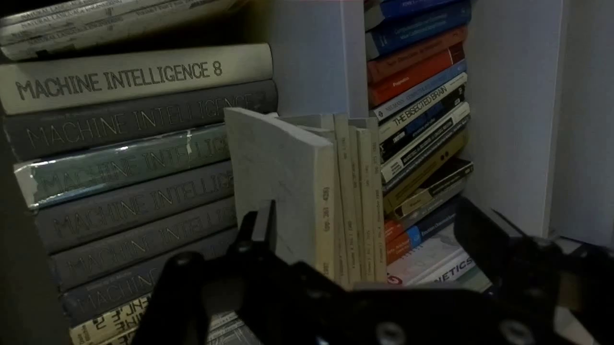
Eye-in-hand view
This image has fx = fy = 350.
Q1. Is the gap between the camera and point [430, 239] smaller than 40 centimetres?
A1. no

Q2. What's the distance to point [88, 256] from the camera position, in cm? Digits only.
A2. 33.5

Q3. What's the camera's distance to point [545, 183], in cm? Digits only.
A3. 55.8

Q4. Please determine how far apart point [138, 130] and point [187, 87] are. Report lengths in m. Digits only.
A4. 0.065

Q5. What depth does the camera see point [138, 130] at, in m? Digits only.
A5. 0.340

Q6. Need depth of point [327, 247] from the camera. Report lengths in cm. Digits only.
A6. 18.7

